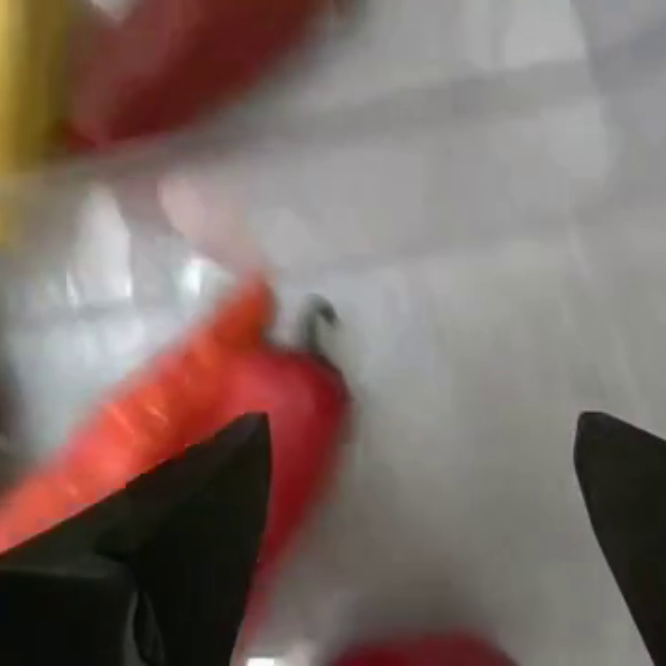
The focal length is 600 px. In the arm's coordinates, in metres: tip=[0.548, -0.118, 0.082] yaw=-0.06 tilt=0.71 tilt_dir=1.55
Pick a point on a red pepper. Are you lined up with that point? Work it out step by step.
Red pepper: at (171, 61)
Spot straight below the gripper: (412, 488)
Gap right in the picture ≈ -0.075 m
Gap up in the picture ≈ 0.131 m
Picture right, in the arm's axes = (cos(yaw), sin(yaw)) = (cos(-0.06), sin(-0.06)) = (0.998, -0.060)
Picture up, in the arm's axes = (-sin(yaw), cos(yaw)) = (0.060, 0.998)
Move = gap right · picture right + gap up · picture up = -0.075 · (0.998, -0.060) + 0.131 · (0.060, 0.998) = (-0.067, 0.135) m
New position = tip + move = (0.548, -0.118) + (-0.067, 0.135) = (0.481, 0.017) m
Distance to move = √((-0.067)² + 0.135²) = 0.151 m
Lined up (within 0.02 m)? 0.151 ≥ 0.02, so no
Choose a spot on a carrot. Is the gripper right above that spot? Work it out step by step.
Carrot: at (130, 437)
Spot straight below the gripper: (412, 488)
Gap right in the picture ≈ -0.074 m
Gap up in the picture ≈ 0.010 m
Picture right, in the arm's axes = (cos(yaw), sin(yaw)) = (cos(-0.06), sin(-0.06)) = (0.998, -0.060)
Picture up, in the arm's axes = (-sin(yaw), cos(yaw)) = (0.060, 0.998)
Move = gap right · picture right + gap up · picture up = -0.074 · (0.998, -0.060) + 0.010 · (0.060, 0.998) = (-0.073, 0.014) m
New position = tip + move = (0.548, -0.118) + (-0.073, 0.014) = (0.475, -0.104) m
Distance to move = √((-0.073)² + 0.014²) = 0.074 m
Lined up (within 0.02 m)? 0.074 ≥ 0.02, so no
